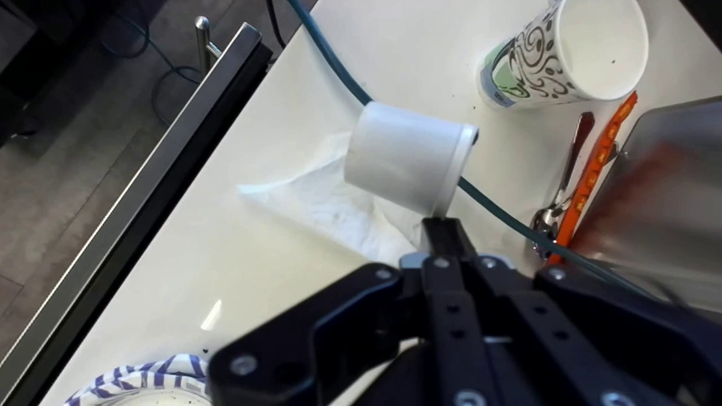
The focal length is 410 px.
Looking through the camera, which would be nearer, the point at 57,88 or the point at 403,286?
the point at 403,286

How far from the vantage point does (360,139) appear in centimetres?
16.8

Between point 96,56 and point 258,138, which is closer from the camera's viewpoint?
point 258,138

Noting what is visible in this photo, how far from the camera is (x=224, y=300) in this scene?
0.323 meters

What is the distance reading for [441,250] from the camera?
0.139 metres

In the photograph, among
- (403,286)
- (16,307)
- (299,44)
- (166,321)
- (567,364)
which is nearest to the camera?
(567,364)

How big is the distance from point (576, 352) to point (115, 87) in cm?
126.6

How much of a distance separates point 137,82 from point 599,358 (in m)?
1.259

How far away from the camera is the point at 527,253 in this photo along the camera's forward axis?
0.416 m

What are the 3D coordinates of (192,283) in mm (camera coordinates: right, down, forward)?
(-131, 60, 317)

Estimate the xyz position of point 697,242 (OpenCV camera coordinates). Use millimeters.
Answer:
(264, 30, 328)

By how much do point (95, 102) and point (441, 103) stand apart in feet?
3.427

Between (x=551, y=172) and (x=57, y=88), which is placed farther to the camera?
(x=57, y=88)

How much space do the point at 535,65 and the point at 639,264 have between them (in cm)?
19.7

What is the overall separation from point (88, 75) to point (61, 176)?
0.875ft

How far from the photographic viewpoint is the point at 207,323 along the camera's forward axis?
1.046 feet

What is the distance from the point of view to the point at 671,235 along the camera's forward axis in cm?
34.9

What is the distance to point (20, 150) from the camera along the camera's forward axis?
3.358 ft

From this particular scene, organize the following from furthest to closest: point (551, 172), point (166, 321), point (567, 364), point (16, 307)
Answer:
point (16, 307)
point (551, 172)
point (166, 321)
point (567, 364)

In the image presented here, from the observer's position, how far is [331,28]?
354 millimetres

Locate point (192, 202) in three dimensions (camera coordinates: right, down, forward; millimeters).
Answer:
(-132, -2, 318)

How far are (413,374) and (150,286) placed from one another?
0.283m

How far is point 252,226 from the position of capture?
0.330 meters
